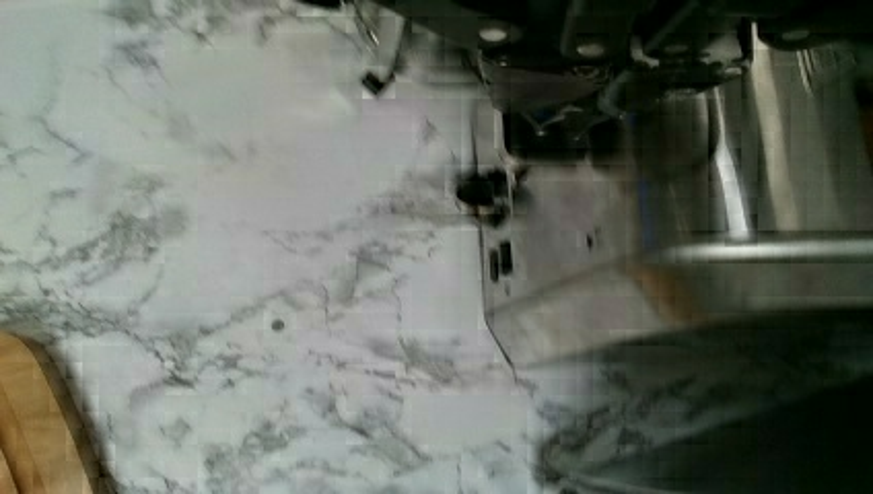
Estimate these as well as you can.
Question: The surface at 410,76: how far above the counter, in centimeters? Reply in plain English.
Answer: Its height is 0.0 cm.

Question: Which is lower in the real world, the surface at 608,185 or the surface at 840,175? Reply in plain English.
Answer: The surface at 608,185 is lower.

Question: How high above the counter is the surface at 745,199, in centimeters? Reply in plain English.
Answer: Its height is 18.0 cm.

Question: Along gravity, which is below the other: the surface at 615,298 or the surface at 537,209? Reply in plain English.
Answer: The surface at 537,209 is lower.

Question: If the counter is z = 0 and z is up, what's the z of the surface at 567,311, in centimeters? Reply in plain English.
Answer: Its height is 10.9 cm.

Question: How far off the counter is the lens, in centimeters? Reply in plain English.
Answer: It's 32.4 cm up.

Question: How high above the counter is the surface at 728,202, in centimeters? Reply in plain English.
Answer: It's 17.8 cm up.

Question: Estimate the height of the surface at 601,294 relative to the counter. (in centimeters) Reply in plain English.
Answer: Its height is 13.4 cm.

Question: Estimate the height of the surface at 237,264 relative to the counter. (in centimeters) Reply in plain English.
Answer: It's 0.0 cm up.

